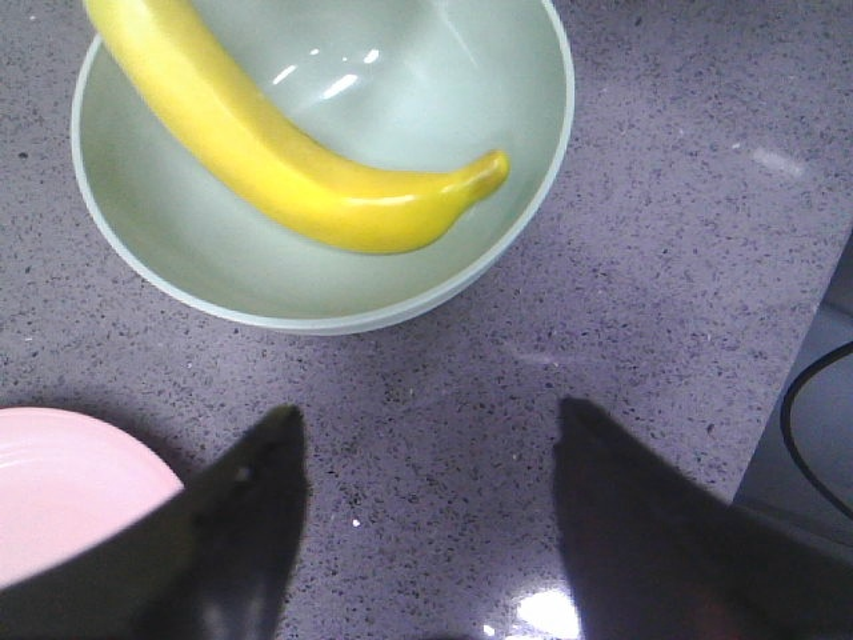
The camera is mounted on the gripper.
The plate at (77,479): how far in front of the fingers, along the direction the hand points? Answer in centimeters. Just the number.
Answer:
15.3
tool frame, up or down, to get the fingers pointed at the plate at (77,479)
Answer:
down
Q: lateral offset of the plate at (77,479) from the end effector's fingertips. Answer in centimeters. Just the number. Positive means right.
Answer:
-15.3
